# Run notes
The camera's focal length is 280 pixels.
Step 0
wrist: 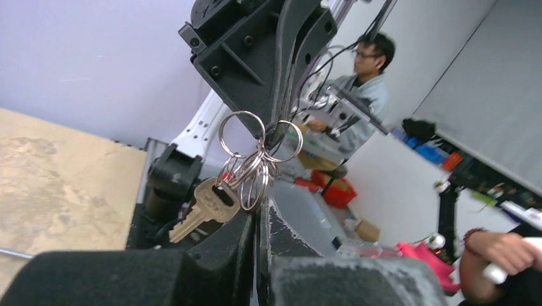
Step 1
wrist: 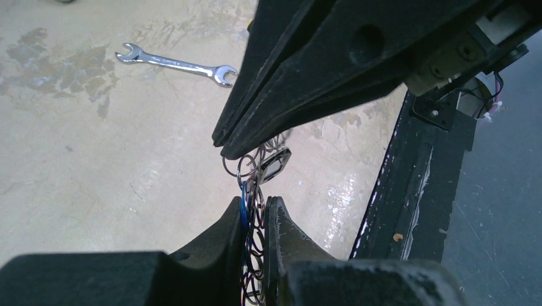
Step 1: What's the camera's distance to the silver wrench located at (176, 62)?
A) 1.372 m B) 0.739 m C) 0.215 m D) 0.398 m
D) 0.398 m
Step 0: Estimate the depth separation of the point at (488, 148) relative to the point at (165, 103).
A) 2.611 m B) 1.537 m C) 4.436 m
B) 1.537 m
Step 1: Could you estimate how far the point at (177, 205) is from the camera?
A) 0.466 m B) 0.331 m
B) 0.331 m
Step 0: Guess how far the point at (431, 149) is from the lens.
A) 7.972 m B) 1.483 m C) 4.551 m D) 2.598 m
D) 2.598 m
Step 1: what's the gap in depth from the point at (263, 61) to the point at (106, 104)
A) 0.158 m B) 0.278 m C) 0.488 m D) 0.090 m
B) 0.278 m
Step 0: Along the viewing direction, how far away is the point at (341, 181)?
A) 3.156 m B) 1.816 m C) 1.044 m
A) 3.156 m
